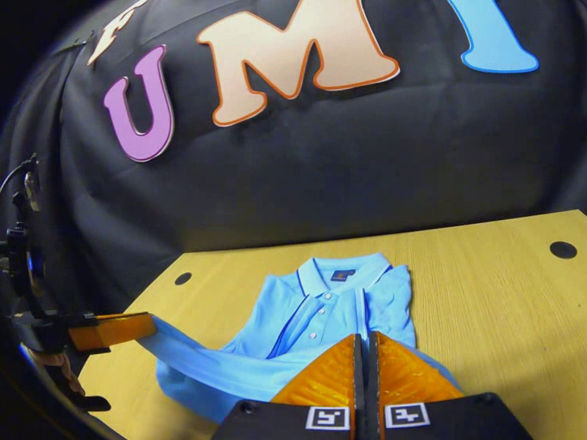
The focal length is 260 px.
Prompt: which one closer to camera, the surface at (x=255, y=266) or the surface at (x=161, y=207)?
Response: surface at (x=255, y=266)

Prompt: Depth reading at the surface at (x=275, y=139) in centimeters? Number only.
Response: 43.8

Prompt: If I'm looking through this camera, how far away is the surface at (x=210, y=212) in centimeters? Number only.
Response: 57.5

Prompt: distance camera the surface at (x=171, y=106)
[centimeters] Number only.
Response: 43.4

